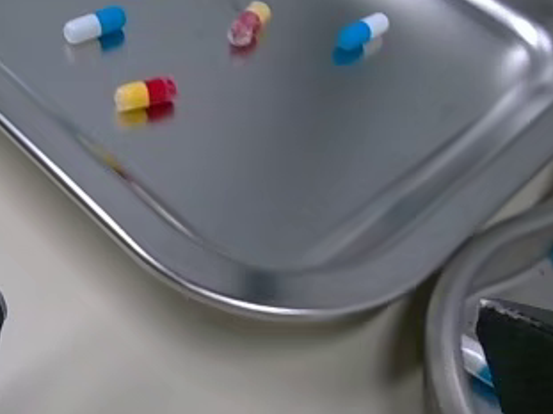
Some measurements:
What's the camera depth reading for the spot at (249, 237)?
7.5 inches
Out of the spot at (105, 350) and the spot at (175, 102), which one is the farther away?
The spot at (175, 102)
Estimate how far from the lens the spot at (402, 409) is.
6.4 inches
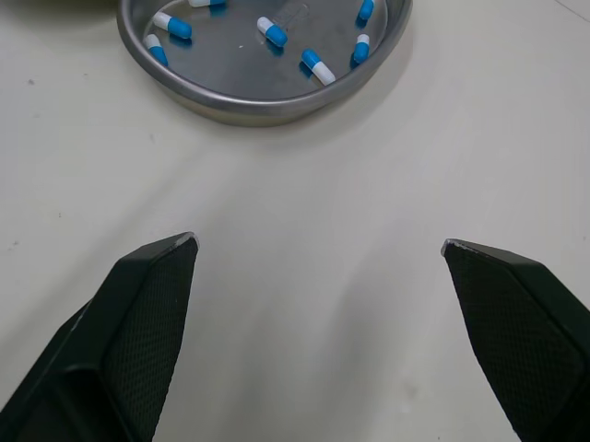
What's the camera depth reading for the spot at (302, 57)?
7.7 inches
Out of the spot at (407, 353) and the spot at (268, 146), which one is the farther away?
The spot at (268, 146)
Estimate how far from the lens the spot at (530, 401) is.
2.6 inches
